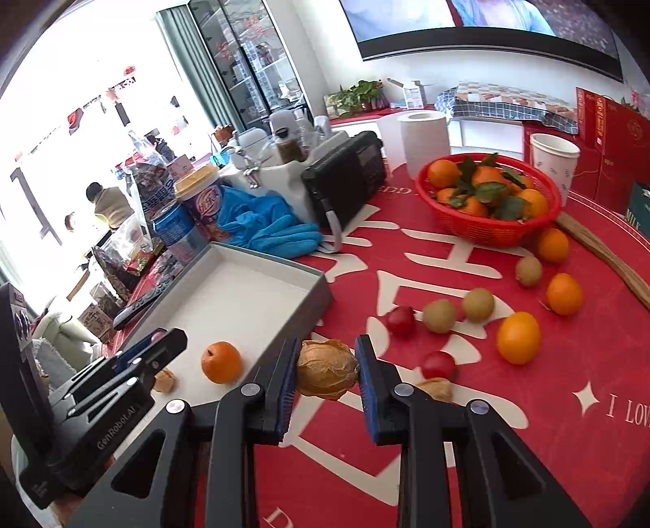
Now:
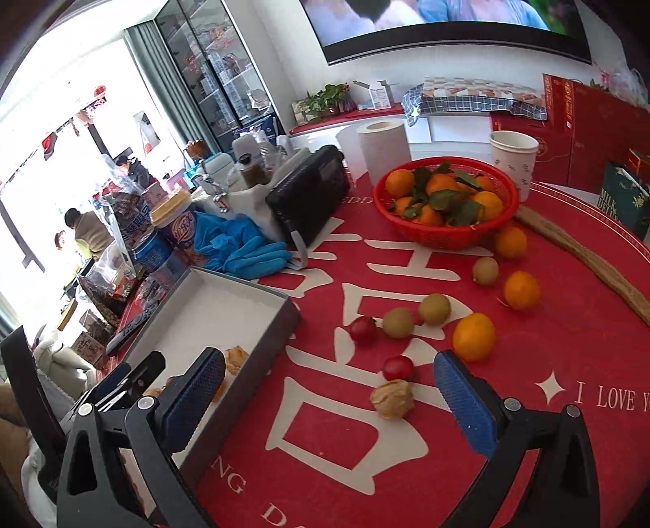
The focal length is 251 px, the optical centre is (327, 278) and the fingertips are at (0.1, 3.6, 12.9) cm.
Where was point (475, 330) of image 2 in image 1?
[522, 328]
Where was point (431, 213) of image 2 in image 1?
[476, 204]
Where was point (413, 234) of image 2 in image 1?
[457, 225]
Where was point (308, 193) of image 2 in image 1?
[346, 174]
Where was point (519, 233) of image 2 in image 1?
[562, 236]
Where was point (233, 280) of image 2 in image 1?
[261, 256]
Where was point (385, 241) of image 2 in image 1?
[423, 232]
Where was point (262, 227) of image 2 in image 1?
[293, 206]
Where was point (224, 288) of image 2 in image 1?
[248, 266]
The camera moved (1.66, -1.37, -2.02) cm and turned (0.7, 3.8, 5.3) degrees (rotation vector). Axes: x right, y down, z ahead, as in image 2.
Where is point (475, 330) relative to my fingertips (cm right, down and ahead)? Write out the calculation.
Same point in image 1: (522, 328)
Lens distortion: too large to triangulate
Depth ≈ 15.3 cm
Right of the camera ≈ 10.5 cm
Down from the camera ≈ 3.7 cm
Offset = (right, down, depth) − fingertips = (10.5, 3.7, 15.3) − (0.1, 3.6, 12.9) = (10.4, 0.1, 2.4) cm
Would the fingertips close on that exact spot? no
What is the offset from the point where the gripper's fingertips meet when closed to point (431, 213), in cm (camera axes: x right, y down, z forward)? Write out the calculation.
Same point in image 1: (476, 204)
Lens distortion: too large to triangulate
Depth ≈ 22.6 cm
Right of the camera ≈ 10.2 cm
Down from the camera ≈ -6.4 cm
Offset = (right, down, depth) − fingertips = (10.2, -6.4, 22.6) − (0.1, 3.6, 12.9) = (10.1, -10.0, 9.7) cm
Would the fingertips close on that exact spot? no
